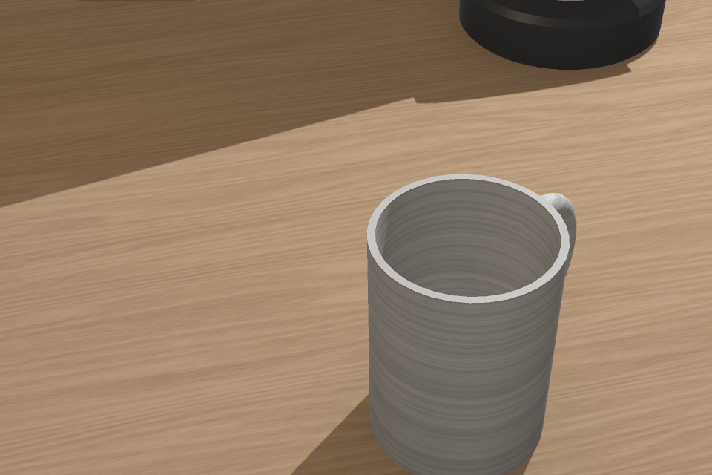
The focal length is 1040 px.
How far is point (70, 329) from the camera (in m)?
0.480
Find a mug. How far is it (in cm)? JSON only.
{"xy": [463, 350], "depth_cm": 36.1}
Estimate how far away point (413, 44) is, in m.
0.679
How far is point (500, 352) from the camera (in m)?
0.364
